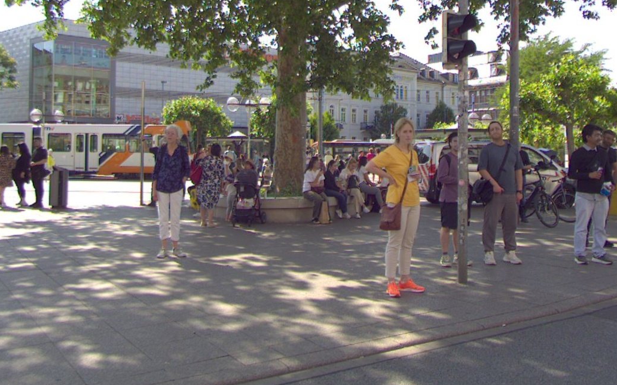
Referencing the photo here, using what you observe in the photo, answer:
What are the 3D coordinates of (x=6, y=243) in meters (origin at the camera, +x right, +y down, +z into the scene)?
(-4.48, 0.73, 8.67)

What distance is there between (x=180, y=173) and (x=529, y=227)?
6.76m

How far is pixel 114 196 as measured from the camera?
16.6 m

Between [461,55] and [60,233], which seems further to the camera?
[60,233]

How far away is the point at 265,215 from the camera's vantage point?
12.5 m

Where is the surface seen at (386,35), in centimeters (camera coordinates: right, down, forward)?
(220, -426, 1638)

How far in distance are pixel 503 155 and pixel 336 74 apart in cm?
482

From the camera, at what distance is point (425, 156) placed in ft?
54.6

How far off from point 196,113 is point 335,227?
3326 centimetres

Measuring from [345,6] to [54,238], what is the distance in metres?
6.71

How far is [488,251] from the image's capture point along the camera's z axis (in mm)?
8053

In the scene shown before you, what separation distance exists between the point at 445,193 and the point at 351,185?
5990mm

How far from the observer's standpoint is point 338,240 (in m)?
9.40

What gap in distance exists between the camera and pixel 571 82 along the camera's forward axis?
2507 centimetres

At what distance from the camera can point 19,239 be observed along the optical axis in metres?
9.06

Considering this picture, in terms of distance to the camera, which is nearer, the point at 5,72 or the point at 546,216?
the point at 546,216

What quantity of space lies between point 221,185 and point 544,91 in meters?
18.9

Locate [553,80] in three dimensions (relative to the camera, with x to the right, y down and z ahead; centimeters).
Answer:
(1043, -460, 2513)

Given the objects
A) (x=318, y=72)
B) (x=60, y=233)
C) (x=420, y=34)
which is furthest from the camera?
(x=420, y=34)

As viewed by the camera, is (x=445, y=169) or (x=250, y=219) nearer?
(x=445, y=169)

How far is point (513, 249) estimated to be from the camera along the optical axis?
8.74 metres

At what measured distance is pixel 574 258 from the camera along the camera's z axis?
26.5ft

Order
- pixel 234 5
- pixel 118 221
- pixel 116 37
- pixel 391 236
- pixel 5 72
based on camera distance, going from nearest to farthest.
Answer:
pixel 391 236
pixel 118 221
pixel 234 5
pixel 116 37
pixel 5 72
